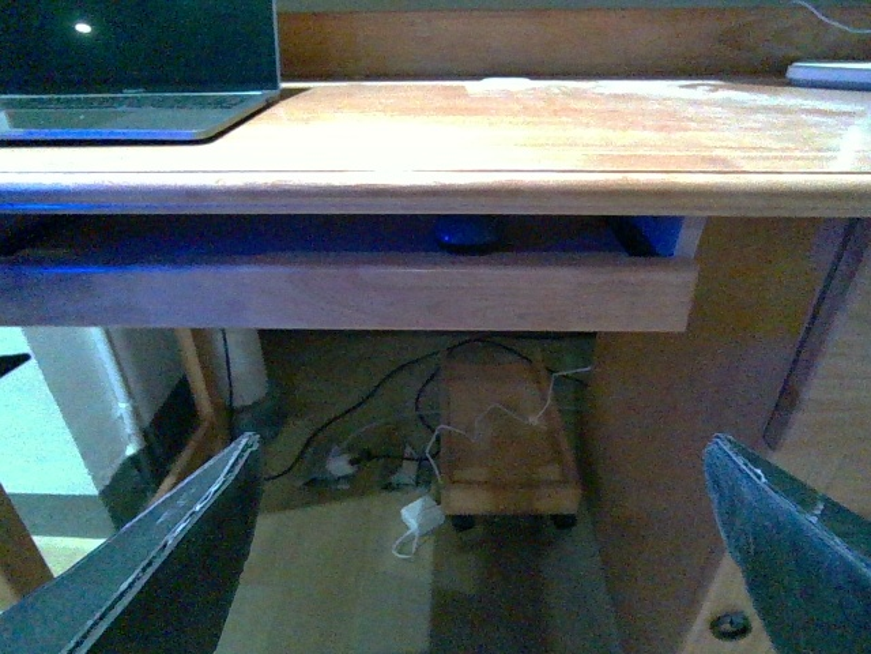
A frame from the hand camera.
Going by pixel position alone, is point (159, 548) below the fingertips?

yes

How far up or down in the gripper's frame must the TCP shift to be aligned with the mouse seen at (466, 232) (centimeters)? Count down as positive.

5

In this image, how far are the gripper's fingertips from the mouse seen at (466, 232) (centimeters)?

28

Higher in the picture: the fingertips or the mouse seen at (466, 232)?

the mouse seen at (466, 232)

